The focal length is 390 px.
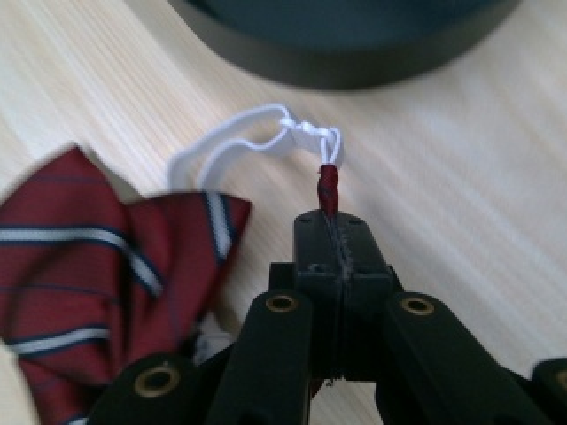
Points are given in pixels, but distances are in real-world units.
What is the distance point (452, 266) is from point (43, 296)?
0.432 ft

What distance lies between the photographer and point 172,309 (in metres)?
0.11

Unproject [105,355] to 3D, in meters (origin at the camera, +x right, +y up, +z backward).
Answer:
(-0.054, -0.043, -0.117)

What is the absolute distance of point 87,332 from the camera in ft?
0.39

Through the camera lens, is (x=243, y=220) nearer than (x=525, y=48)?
Yes

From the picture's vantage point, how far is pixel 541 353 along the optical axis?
0.389ft

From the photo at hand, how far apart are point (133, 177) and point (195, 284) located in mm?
57

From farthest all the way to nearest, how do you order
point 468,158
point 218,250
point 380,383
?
1. point 468,158
2. point 218,250
3. point 380,383

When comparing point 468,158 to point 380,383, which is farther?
point 468,158

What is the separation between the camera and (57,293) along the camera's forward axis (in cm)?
12.0

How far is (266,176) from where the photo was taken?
13.7cm

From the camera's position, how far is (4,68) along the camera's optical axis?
15.7cm

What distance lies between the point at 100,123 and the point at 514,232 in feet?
0.51

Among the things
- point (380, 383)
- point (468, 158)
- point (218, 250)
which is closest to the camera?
point (380, 383)

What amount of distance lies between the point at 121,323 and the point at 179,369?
0.07 m

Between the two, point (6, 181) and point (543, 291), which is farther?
point (6, 181)

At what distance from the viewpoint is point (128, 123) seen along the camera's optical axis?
0.15 metres

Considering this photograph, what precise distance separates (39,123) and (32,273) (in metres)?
0.06

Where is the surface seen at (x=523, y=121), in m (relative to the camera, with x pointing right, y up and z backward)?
(0.082, 0.031, -0.130)

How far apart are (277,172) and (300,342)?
8.5 centimetres

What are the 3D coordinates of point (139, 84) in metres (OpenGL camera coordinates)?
(-0.055, 0.049, -0.148)

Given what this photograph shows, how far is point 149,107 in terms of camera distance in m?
0.15

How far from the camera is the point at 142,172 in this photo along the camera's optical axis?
143 millimetres
